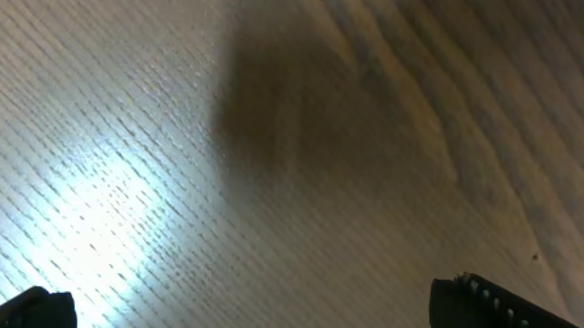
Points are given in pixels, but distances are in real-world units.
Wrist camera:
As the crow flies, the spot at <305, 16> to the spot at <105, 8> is 77 mm.
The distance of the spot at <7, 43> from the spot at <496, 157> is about 201 mm.
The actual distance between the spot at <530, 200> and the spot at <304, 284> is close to 101 mm.
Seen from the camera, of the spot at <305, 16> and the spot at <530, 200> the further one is the spot at <530, 200>.
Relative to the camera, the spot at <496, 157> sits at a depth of 182 mm.
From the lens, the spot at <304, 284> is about 185 mm away.
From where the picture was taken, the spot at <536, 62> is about 176 mm away.
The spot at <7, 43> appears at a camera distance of 153 mm.
